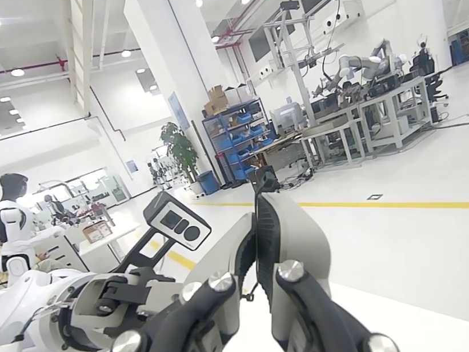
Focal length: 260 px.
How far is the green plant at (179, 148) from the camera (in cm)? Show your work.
Physical size ~ 122.7 cm
Opposite edges: (162, 126), (197, 172)
Apparent size = sqrt((197 - 162)**2 + (172 - 126)**2) = 58 px
Distance from the camera = focal length * physical size / apparent size = 260 * 122.7 / 58 = 550.0 cm
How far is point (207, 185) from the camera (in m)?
5.704
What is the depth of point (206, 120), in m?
5.095
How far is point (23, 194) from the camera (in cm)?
239.7
